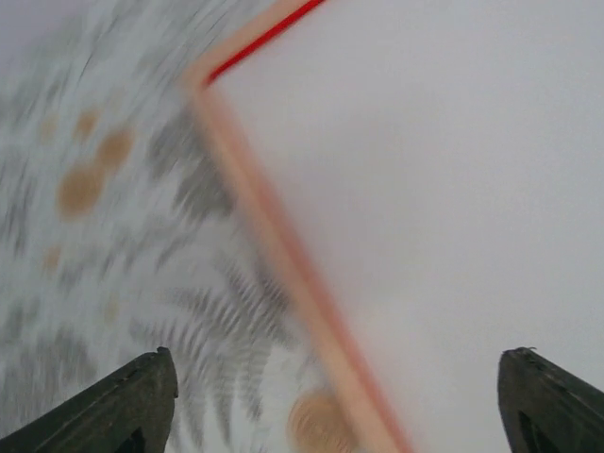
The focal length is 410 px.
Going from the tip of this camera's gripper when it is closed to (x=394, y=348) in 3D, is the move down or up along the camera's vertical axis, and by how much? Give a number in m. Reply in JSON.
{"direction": "down", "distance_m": 0.031}

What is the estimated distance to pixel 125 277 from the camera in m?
0.278

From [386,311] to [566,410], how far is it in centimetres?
15.9

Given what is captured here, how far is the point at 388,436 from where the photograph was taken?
204 millimetres

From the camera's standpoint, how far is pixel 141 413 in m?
0.083

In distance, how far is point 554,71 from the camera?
0.220 meters

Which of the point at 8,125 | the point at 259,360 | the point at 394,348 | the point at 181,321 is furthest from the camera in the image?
the point at 8,125

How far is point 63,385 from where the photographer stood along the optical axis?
27.5cm

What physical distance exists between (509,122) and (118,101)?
0.272 m

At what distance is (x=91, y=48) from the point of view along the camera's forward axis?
1.094ft

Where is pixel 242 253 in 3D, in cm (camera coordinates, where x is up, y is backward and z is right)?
(-1.7, -25.5, -3.7)

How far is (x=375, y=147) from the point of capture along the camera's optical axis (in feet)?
0.798

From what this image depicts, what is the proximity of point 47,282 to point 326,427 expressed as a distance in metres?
0.218

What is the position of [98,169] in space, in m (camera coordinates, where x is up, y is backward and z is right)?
(0.041, -0.304, -0.147)

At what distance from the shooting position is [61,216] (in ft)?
1.003

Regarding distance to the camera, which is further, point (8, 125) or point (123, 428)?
point (8, 125)

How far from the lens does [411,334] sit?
0.215 metres

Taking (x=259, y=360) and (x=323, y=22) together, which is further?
(x=323, y=22)

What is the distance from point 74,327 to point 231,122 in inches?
6.84

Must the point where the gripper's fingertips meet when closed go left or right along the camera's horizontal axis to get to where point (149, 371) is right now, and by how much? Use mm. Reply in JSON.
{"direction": "left", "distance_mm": 39}

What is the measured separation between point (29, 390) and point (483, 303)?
0.295 meters

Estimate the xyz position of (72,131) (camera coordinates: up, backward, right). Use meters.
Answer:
(0.072, -0.320, -0.175)

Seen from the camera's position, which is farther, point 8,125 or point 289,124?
point 8,125

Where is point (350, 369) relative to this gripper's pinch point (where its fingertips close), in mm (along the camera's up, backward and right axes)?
(-44, -126, 19)

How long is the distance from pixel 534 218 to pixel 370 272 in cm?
9.2

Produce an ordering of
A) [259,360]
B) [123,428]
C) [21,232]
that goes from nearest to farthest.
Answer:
[123,428], [259,360], [21,232]

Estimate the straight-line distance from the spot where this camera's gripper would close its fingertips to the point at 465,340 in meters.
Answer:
0.138
